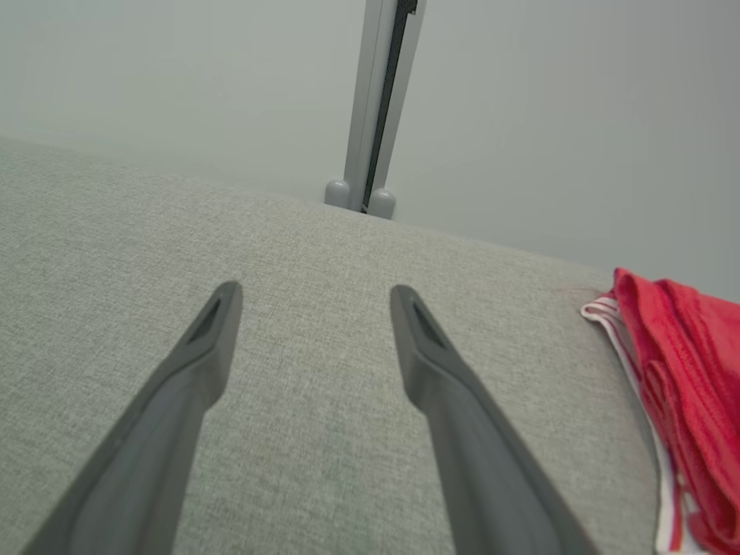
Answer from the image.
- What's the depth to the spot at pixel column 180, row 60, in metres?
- ~0.498 m
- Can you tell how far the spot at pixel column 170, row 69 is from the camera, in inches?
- ~20.0 in
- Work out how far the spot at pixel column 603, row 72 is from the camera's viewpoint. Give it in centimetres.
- ~43.2 cm
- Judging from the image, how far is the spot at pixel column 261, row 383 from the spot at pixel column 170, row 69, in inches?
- ~21.8 in
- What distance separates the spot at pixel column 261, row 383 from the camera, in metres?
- ~0.160 m
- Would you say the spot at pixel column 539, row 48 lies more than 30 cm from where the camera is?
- Yep
